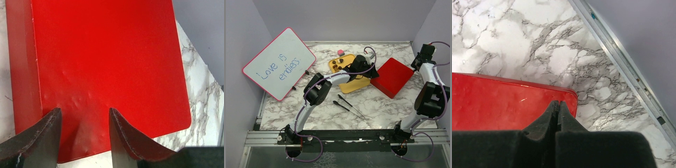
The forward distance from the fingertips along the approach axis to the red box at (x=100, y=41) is 2.8 inches.
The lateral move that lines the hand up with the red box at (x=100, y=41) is 0.5 inches to the right.
